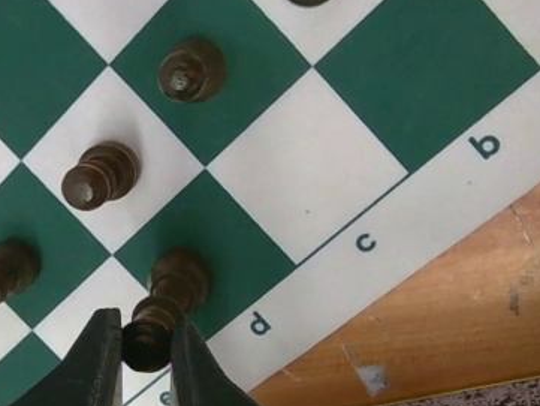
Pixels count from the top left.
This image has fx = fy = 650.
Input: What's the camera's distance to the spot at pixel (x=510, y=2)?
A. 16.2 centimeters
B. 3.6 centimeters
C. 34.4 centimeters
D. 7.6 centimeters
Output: A. 16.2 centimeters
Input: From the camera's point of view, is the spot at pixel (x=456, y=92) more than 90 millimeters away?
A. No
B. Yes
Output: B. Yes
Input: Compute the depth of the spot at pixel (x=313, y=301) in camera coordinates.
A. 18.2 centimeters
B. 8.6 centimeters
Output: A. 18.2 centimeters
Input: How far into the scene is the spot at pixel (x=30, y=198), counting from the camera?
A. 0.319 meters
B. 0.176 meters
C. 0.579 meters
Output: B. 0.176 meters
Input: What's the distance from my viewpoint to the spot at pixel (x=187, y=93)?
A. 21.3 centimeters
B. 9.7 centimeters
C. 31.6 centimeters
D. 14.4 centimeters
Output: D. 14.4 centimeters
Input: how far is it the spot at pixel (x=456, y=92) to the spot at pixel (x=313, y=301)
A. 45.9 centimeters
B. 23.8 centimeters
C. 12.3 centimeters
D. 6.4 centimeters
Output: D. 6.4 centimeters
